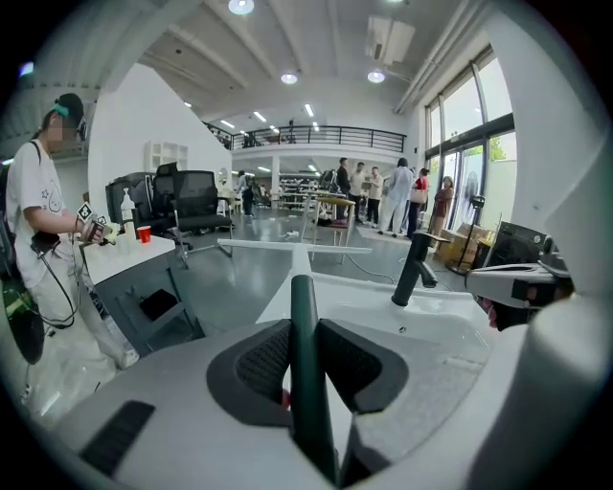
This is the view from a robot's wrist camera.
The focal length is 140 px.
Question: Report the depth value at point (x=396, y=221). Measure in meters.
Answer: It's roughly 2.852 meters from the lens.

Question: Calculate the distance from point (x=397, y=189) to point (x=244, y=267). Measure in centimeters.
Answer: Close to 305.7 centimeters.

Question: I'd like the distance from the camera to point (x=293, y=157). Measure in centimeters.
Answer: Point (x=293, y=157) sits about 513.4 centimeters away.

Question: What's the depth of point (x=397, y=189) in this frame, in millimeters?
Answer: The depth is 2557 millimeters.

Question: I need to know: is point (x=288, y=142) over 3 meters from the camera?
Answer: Yes.

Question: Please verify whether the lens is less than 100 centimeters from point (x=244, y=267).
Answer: No.

